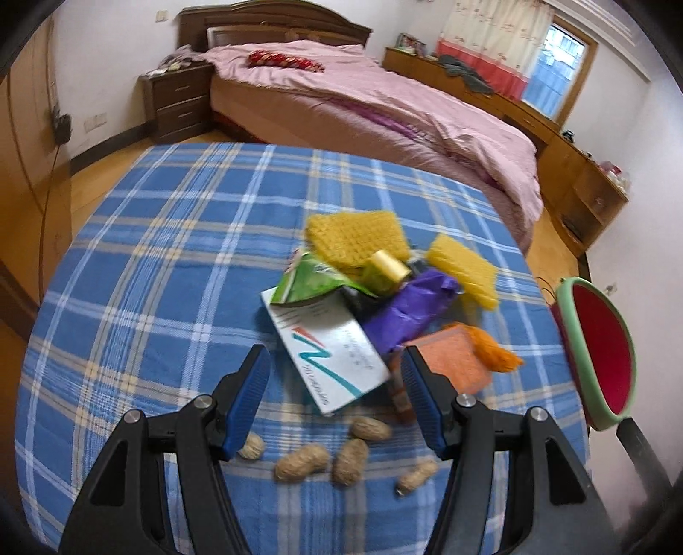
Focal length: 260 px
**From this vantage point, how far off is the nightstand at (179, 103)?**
The camera is separated from the nightstand at (179, 103) by 110.3 cm.

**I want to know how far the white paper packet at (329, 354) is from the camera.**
The camera is separated from the white paper packet at (329, 354) by 15.1 cm.

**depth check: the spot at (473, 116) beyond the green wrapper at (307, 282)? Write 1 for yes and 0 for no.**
1

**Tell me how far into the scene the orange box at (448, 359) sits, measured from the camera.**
The distance between the lens and the orange box at (448, 359) is 13.6 cm.

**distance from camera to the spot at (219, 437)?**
The camera depth at the spot at (219, 437) is 6.2 cm.

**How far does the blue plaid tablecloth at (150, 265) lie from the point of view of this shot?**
Relative to the camera, the blue plaid tablecloth at (150, 265) sits at a depth of 17.9 cm.

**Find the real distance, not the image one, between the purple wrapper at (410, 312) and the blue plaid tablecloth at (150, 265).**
The actual distance between the purple wrapper at (410, 312) and the blue plaid tablecloth at (150, 265) is close to 20.9 cm.

